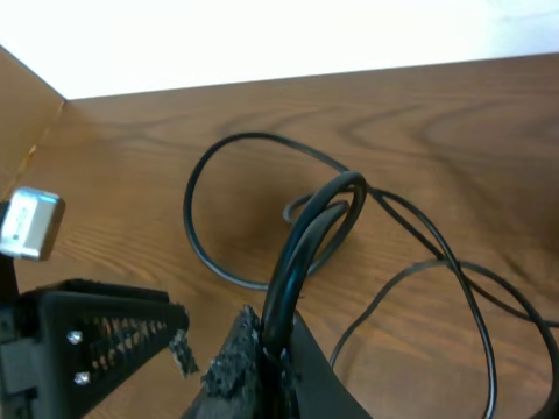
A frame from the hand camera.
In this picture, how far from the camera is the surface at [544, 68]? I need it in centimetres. Roughly 41.9 centimetres.
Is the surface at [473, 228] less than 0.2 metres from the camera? no
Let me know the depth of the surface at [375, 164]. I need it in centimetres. Its depth is about 44.6 centimetres.
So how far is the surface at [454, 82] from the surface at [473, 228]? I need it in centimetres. Roughly 19.0 centimetres.
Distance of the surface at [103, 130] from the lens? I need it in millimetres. I'd say 722 millimetres.
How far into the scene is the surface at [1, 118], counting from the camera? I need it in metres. It's 0.739 metres away.
